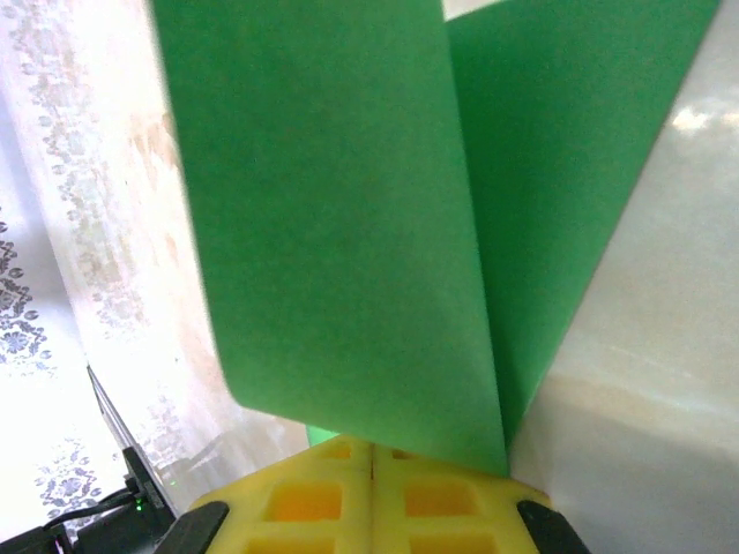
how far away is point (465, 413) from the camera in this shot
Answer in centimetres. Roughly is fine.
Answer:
6 centimetres
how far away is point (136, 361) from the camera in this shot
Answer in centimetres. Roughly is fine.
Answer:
31 centimetres
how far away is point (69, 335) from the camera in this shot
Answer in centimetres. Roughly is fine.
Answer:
62 centimetres
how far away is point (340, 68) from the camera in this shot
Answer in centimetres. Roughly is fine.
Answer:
5 centimetres
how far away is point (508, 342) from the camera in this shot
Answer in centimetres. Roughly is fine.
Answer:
6 centimetres
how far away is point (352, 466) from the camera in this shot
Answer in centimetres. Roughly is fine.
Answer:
7 centimetres
